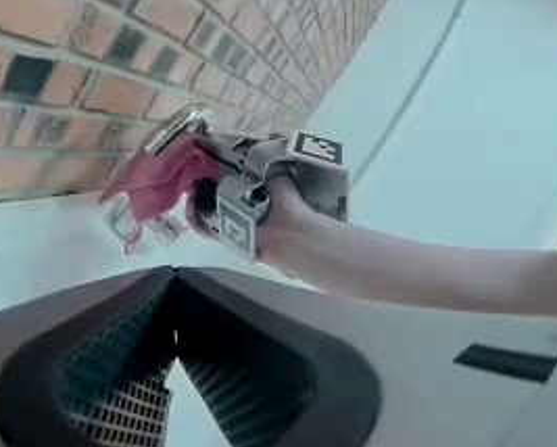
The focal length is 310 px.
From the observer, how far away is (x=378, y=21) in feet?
4.877

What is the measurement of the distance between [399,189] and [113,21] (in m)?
1.652

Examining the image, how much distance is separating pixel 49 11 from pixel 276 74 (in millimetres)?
639

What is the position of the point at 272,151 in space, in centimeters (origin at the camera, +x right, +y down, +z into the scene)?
(-0.5, -7.2, 32.2)

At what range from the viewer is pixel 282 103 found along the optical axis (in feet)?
3.254

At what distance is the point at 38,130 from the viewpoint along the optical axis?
0.252 m

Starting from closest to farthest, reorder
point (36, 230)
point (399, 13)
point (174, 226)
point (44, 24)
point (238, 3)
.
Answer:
1. point (44, 24)
2. point (36, 230)
3. point (238, 3)
4. point (174, 226)
5. point (399, 13)

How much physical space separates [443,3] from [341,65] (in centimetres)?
69.6

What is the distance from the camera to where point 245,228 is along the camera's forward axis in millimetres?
306

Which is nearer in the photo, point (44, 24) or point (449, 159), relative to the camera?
point (44, 24)

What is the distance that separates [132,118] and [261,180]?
0.212 m

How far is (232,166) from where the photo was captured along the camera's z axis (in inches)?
14.19

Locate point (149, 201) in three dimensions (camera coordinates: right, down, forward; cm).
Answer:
(-16.1, -2.1, 38.1)

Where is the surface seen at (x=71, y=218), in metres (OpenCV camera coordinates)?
(-0.282, 0.010, 0.388)

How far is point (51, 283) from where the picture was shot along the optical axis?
13.03 inches

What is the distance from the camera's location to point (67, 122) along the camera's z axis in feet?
0.916

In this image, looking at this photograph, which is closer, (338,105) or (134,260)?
(134,260)

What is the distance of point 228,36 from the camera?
16.81 inches

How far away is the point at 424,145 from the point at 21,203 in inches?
67.56

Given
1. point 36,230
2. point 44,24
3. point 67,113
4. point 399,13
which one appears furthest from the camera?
point 399,13

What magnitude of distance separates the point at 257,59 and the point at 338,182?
0.391 meters

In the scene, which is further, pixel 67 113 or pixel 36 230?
pixel 36 230

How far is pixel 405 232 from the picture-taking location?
1.734m
